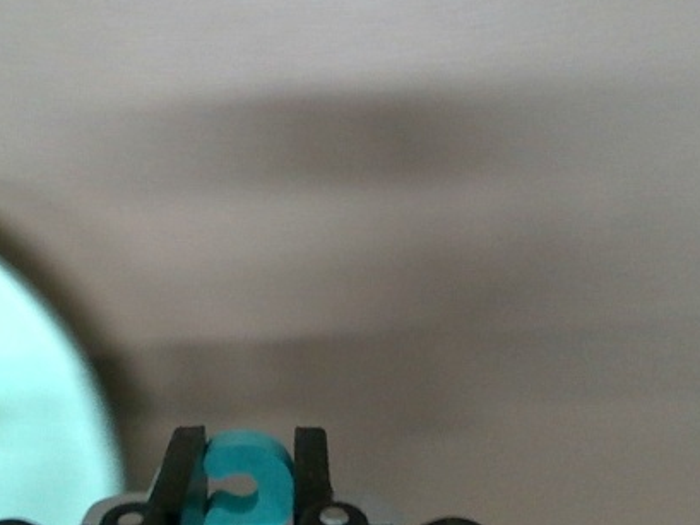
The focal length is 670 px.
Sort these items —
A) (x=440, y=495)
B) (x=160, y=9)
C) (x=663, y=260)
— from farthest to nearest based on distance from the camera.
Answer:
(x=440, y=495) > (x=663, y=260) > (x=160, y=9)

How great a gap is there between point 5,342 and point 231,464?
0.113 m

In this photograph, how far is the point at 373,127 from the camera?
20.2 cm

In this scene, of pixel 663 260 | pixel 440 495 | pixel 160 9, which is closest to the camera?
pixel 160 9

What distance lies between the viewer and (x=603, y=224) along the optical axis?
21.1cm

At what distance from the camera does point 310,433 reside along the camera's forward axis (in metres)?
0.158

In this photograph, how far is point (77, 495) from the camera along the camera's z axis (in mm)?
227

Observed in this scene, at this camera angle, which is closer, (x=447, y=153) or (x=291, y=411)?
(x=447, y=153)

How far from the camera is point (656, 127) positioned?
0.202 metres

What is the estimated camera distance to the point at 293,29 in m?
0.193

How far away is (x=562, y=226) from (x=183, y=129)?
12.2 cm

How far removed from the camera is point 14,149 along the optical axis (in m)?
0.204

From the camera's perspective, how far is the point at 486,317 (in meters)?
0.221

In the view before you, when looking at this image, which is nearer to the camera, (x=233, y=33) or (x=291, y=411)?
(x=233, y=33)

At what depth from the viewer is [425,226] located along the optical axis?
8.34 inches

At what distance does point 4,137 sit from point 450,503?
0.645 feet

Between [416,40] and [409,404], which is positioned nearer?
[416,40]

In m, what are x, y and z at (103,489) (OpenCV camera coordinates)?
(-0.080, 0.073, 0.213)

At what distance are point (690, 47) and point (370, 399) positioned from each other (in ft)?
0.479

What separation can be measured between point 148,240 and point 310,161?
60 mm

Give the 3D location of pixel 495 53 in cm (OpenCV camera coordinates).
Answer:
(4.2, -6.2, 19.5)

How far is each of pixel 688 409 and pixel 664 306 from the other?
0.038m

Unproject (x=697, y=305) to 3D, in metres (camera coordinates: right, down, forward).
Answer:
(0.108, 0.013, 0.219)
